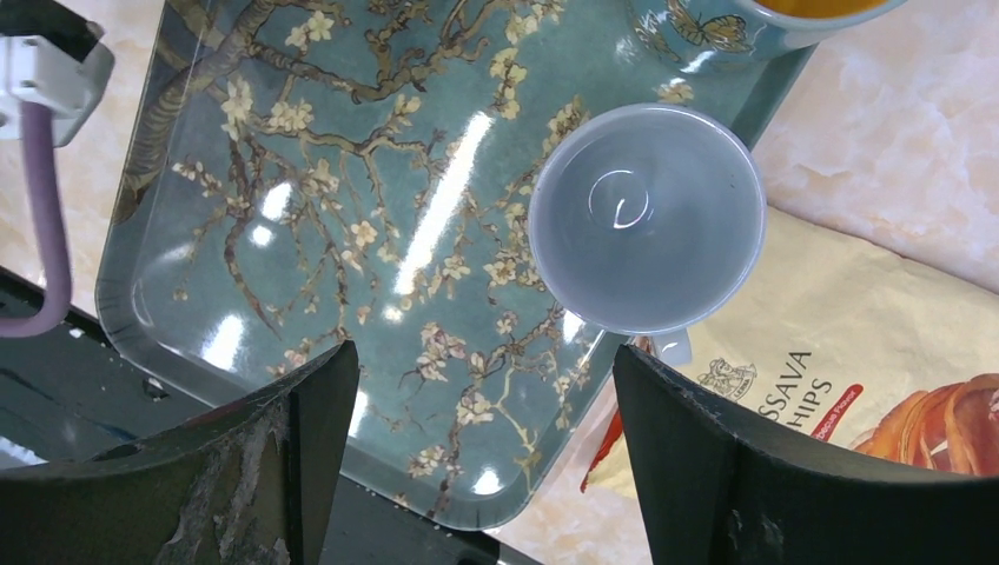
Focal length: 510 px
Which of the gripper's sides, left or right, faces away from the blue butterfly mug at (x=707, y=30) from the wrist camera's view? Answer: left
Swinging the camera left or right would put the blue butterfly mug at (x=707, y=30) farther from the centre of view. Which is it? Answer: left
